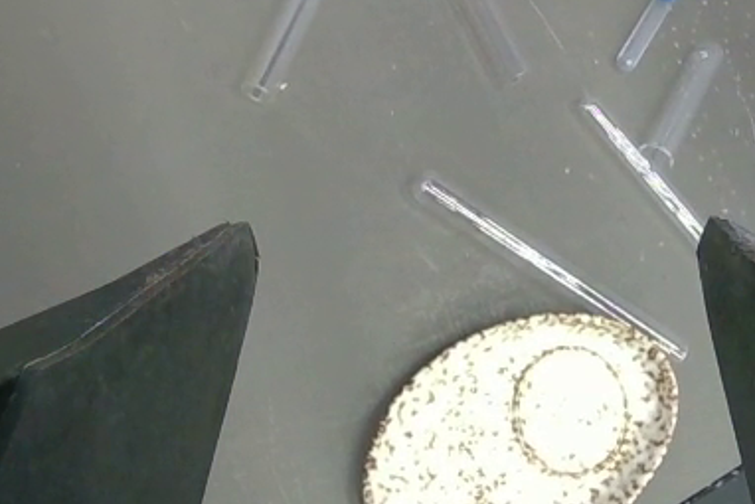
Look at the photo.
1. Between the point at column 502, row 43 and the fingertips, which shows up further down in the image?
The fingertips are further down in the image.
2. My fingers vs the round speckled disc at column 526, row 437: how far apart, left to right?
Probably 2.8 cm right.
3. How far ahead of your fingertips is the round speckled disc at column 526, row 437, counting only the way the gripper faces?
Roughly 5.6 cm.
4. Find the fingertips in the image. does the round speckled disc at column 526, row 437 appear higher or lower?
In the image, the round speckled disc at column 526, row 437 appears lower than the fingertips.
